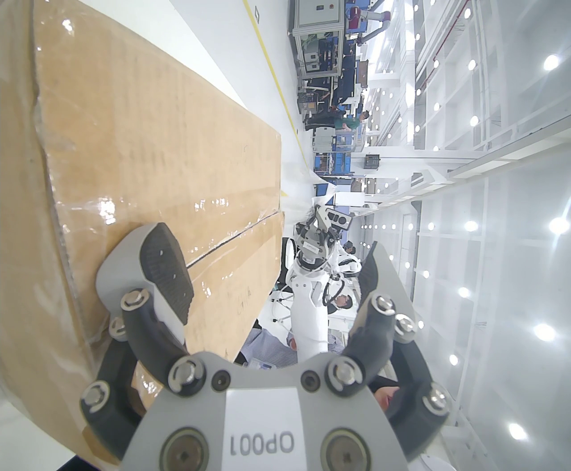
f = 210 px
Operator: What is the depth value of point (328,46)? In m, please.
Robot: Somewhere near 3.752 m.
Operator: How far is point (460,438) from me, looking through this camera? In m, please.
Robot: 3.873 m.
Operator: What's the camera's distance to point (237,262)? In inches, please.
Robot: 7.9 in, roughly.
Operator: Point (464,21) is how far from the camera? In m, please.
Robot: About 3.729 m.
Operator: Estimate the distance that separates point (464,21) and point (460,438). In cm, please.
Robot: Just about 856.4 cm.
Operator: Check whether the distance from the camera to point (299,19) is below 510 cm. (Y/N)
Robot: Y
